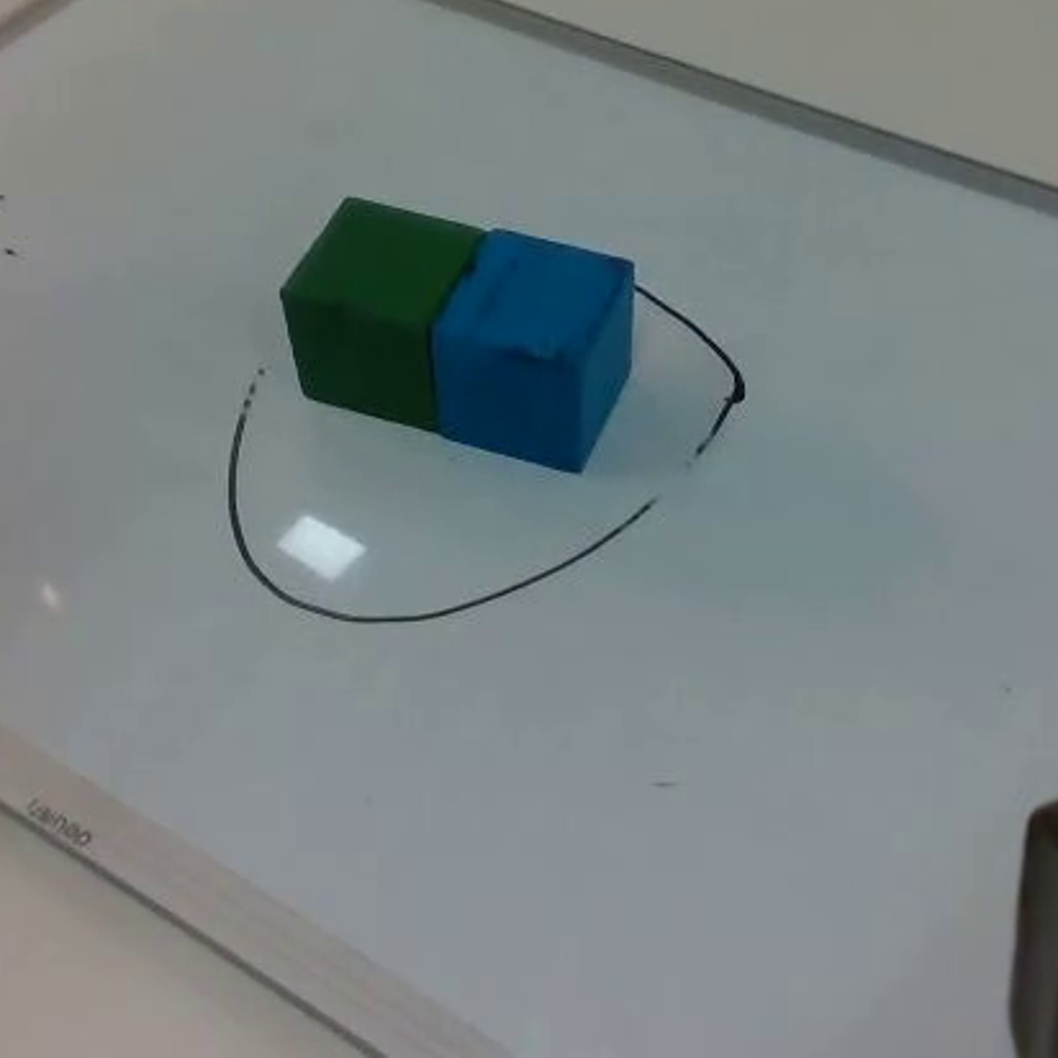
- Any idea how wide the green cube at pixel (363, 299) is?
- ~4.9 cm
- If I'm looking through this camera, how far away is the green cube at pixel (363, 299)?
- ~47.9 cm
